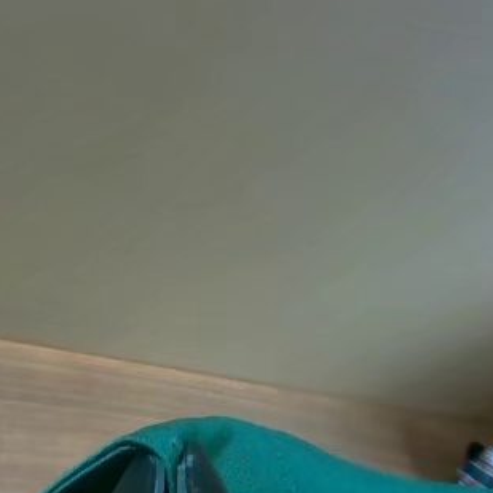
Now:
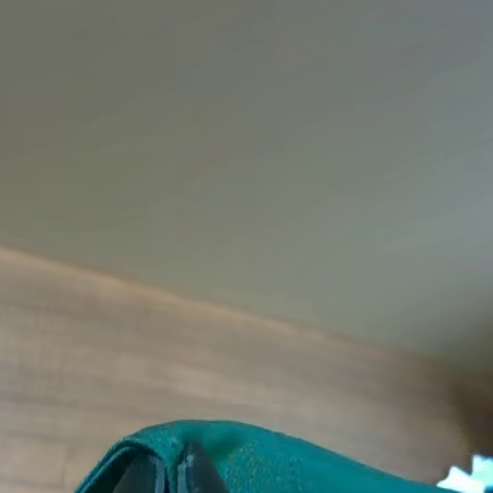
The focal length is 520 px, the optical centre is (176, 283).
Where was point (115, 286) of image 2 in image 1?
[53, 357]
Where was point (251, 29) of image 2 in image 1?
[182, 95]
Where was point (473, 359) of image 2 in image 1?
[420, 400]
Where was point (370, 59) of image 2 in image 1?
[304, 122]
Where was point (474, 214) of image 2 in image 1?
[413, 264]
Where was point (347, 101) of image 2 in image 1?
[283, 162]
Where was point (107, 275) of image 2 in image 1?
[44, 345]
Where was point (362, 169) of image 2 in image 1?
[303, 227]
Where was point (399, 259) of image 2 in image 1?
[344, 310]
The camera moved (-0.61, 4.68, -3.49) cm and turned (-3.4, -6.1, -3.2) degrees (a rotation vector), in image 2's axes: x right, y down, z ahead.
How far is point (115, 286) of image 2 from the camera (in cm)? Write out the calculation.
Same point in image 1: (53, 357)
Lens distortion: small
Without the rotation = (53, 357) rotated by (3.4, 6.1, 3.2) degrees = (108, 319)
Parallax in y = 319 - 286 = 33 px
Pixels from centre = 319 - 283 = 36 px
Depth = (focal length · move down - pixels from centre · move ahead) / parallax = (520 · 4.68 - 36 · (-3.49)) / 33 = (2433.6 - (-125.64)) / 33 = 2559.24 / 33 = 77.6 cm
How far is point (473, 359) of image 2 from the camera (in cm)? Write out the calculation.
Same point in image 1: (420, 400)
Lens distortion: small
Without the rotation = (420, 400) rotated by (3.4, 6.1, 3.2) degrees = (481, 389)
Parallax in y = 389 - 359 = 30 px
Pixels from centre = 389 - 283 = 106 px
Depth = (focal length · move down - pixels from centre · move ahead) / parallax = (520 · 4.68 - 106 · (-3.49)) / 30 = (2433.6 - (-369.94)) / 30 = 2803.54 / 30 = 93.5 cm
